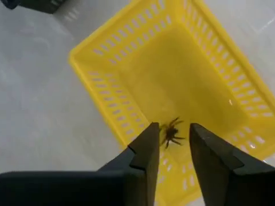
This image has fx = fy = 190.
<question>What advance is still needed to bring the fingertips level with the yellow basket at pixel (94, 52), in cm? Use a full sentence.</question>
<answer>The approach-axis offset between the TCP and the yellow basket at pixel (94, 52) is 7.6 centimetres.</answer>
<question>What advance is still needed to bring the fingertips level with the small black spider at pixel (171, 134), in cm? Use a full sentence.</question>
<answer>The approach-axis offset between the TCP and the small black spider at pixel (171, 134) is 7.5 centimetres.</answer>
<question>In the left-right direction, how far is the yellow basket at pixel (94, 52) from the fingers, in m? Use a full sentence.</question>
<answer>The lateral shift required before the jaws line up with the yellow basket at pixel (94, 52) is 0.070 metres left.</answer>
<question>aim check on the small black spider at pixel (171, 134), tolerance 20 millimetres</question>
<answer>No.</answer>
